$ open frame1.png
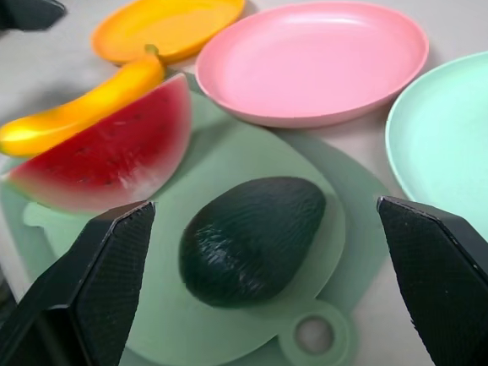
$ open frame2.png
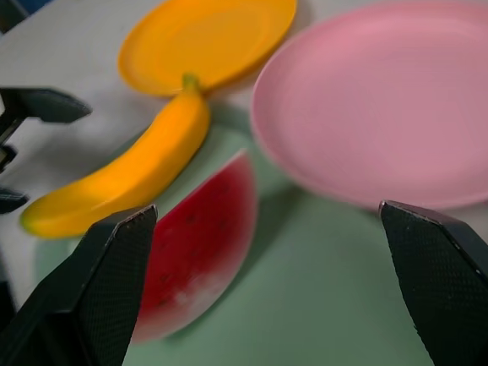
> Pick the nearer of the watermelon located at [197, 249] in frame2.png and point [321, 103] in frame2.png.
The watermelon located at [197, 249] in frame2.png
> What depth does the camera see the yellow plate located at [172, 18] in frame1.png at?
Roughly 461 millimetres
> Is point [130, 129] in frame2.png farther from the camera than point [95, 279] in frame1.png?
Yes
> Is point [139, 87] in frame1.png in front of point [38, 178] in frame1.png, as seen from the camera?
No
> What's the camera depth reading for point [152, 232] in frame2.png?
Roughly 98 millimetres
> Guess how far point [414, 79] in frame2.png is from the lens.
Roughly 244 millimetres
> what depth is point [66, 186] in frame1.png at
Roughly 211 millimetres
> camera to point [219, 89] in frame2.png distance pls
Roughly 305 millimetres
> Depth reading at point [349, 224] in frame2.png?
Roughly 201 millimetres
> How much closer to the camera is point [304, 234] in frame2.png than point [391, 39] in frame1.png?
105 millimetres
